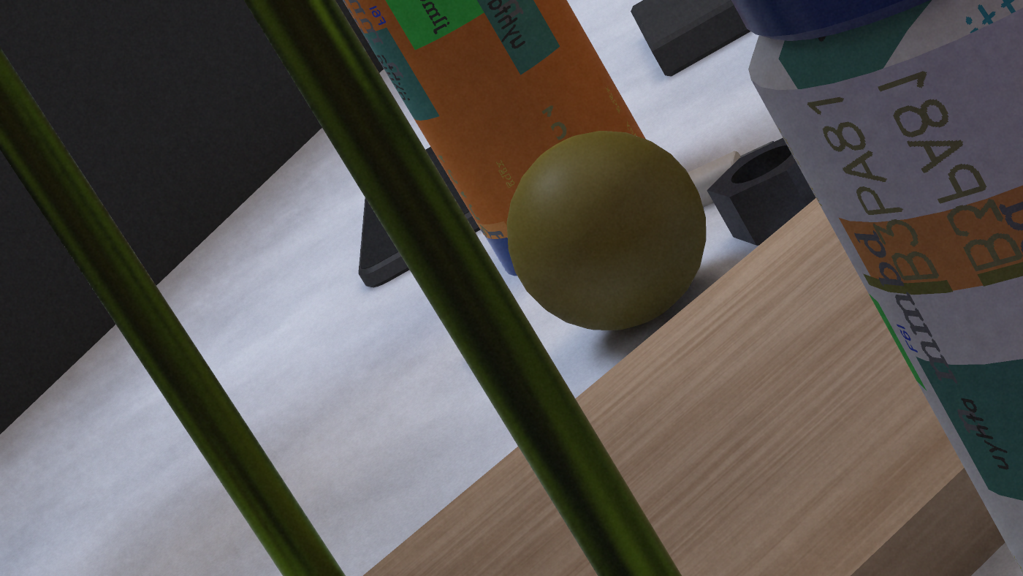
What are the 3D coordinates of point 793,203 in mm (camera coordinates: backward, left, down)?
(-636, -81, -24)

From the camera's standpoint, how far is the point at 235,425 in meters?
0.506

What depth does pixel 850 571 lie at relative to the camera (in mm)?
401

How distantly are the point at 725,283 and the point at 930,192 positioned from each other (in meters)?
0.270

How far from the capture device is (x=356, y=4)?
71.6cm

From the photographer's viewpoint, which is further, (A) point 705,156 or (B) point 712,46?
(B) point 712,46

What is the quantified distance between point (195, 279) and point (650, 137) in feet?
0.943

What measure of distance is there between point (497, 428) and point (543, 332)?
62 mm

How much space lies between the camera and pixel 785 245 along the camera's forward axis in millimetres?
575

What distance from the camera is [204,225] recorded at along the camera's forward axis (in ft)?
3.579

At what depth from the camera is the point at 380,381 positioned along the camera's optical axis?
72.3 cm

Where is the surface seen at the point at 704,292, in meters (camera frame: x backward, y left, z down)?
(-0.576, -0.050, 0.001)

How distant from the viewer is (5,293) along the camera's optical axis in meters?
0.975

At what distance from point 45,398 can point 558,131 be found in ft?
1.127

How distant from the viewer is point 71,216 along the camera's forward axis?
488mm

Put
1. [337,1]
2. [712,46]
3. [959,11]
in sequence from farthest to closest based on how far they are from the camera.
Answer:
[337,1]
[712,46]
[959,11]

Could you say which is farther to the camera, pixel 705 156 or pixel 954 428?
pixel 705 156
